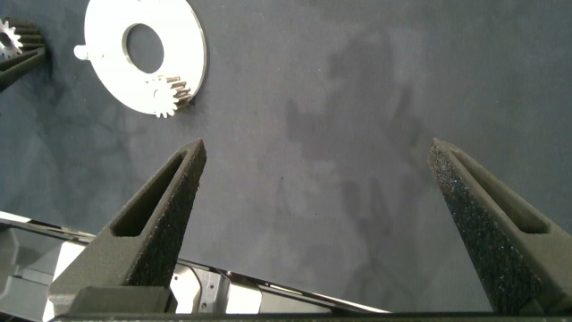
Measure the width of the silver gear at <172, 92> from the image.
About 3.6 cm across.

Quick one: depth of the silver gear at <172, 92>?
Around 28.3 cm.

